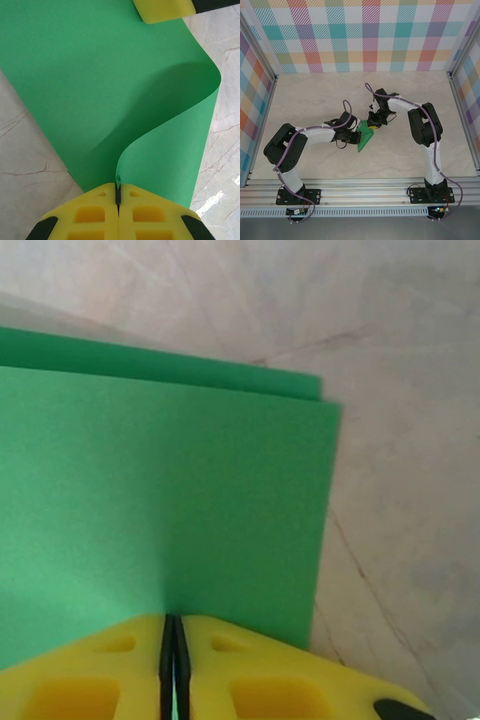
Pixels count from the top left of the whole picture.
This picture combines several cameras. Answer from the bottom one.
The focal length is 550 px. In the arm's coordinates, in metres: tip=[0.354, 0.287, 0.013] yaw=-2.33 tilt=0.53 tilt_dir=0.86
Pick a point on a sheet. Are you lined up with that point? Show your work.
Sheet: at (88, 503)
Spot straight below the gripper: (178, 636)
Offset right in the picture ≈ -0.015 m
Offset up in the picture ≈ 0.024 m
Picture right, in the arm's axes = (cos(yaw), sin(yaw)) = (cos(-2.33), sin(-2.33)) = (-0.688, -0.725)
Picture up, in the arm's axes = (-sin(yaw), cos(yaw)) = (0.725, -0.688)
Move = offset right · picture right + offset up · picture up = -0.015 · (-0.688, -0.725) + 0.024 · (0.725, -0.688) = (0.028, -0.006) m
New position = tip + move = (0.354, 0.287) + (0.028, -0.006) = (0.382, 0.281) m
Distance to move = √(0.028² + (-0.006)²) = 0.029 m
Lined up (within 0.02 m)? 0.029 ≥ 0.02, so no
